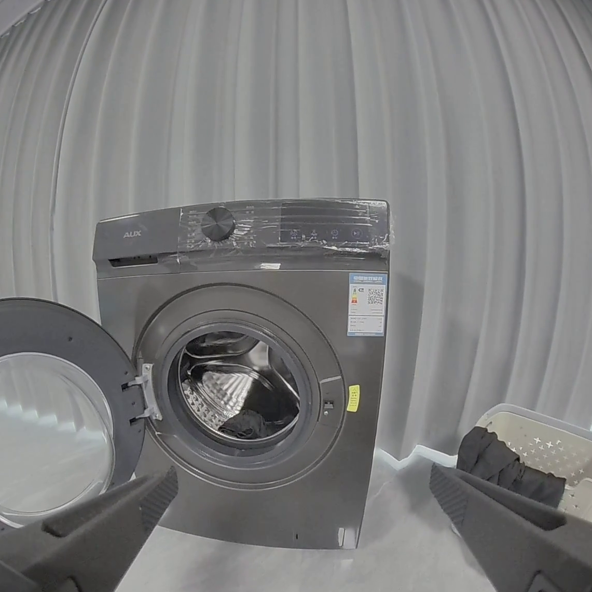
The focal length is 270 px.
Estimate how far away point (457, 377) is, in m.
0.903
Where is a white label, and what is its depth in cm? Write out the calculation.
Position in the image: (369, 287)
Edges: (367, 273), (367, 335)
Size in pixels = 335 - 273 = 62 px
True size ≈ 10.9 cm
Depth = focal length * true size / size in pixels = 270 * 10.9 / 62 = 47.5 cm
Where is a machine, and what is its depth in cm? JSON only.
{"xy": [231, 362], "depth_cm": 83.5}
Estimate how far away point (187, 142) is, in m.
0.790
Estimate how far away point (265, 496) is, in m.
0.570
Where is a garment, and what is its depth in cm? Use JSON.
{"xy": [483, 456], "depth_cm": 50.8}
